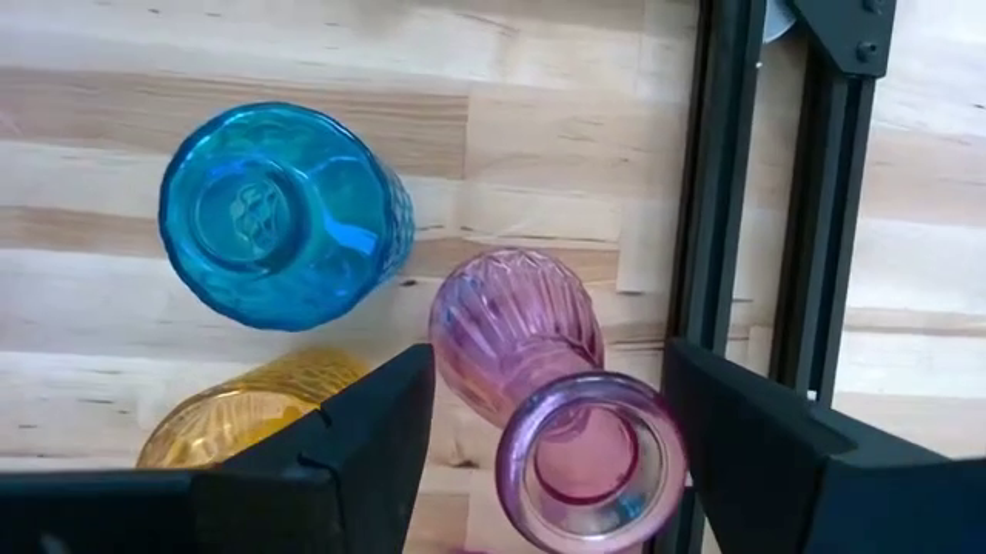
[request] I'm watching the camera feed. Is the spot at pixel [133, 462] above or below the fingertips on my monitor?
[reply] below
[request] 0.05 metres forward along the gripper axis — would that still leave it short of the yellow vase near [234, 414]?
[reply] no
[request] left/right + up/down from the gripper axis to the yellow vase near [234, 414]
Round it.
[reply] left 9 centimetres and down 3 centimetres
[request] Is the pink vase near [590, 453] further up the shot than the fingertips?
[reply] no
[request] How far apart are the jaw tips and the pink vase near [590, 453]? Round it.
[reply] 2 centimetres
